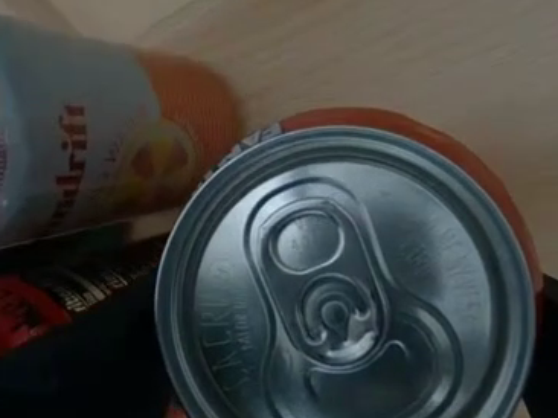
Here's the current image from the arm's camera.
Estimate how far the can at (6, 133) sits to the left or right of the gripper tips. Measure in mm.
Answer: 81 mm to the left
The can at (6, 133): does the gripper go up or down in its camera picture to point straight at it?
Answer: up
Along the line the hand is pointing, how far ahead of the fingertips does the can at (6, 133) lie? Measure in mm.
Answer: 20 mm
